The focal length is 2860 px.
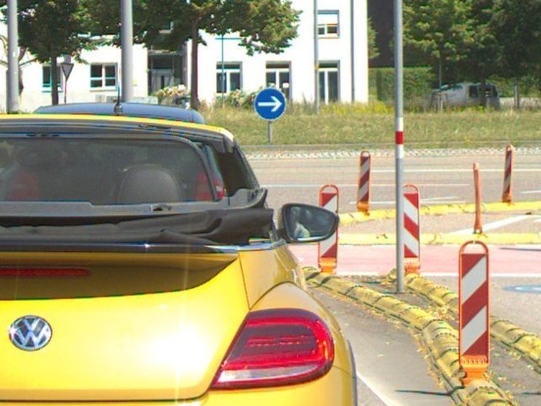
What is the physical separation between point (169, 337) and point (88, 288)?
0.26 meters

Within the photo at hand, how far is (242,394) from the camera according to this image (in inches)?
288

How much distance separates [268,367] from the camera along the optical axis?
24.5ft

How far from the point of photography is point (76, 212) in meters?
8.62

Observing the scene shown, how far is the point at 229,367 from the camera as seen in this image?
24.1 ft

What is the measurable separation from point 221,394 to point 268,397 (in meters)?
0.18

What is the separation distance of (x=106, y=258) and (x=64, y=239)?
0.42ft

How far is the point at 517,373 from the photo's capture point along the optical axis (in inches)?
623

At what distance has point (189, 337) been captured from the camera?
739 cm

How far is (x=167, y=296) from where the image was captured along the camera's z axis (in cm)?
749

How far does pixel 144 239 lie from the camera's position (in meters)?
7.68

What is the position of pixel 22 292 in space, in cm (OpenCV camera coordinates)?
(-65, 23, 747)

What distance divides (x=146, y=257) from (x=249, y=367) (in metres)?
0.46

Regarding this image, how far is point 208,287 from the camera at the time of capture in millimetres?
7502

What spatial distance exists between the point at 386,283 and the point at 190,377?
1519cm

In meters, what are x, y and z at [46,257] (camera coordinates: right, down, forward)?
(-0.59, 0.14, 7.57)

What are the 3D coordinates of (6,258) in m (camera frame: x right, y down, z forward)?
(-0.70, 0.15, 7.56)
